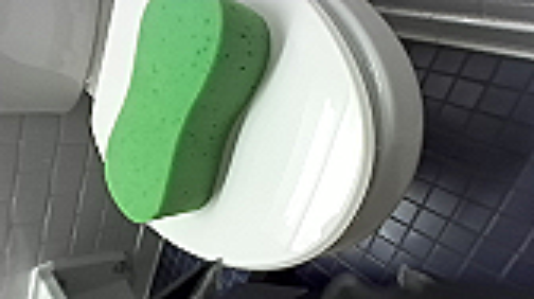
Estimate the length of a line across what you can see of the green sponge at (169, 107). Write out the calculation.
Actual span ≈ 10.7 cm
Opposite edges: (128, 96), (229, 124)
Apparent span = √((229 − 128)² + (124 − 96)²) = 105 px
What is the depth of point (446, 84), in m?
0.545
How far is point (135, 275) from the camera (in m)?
1.116
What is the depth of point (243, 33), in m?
0.224
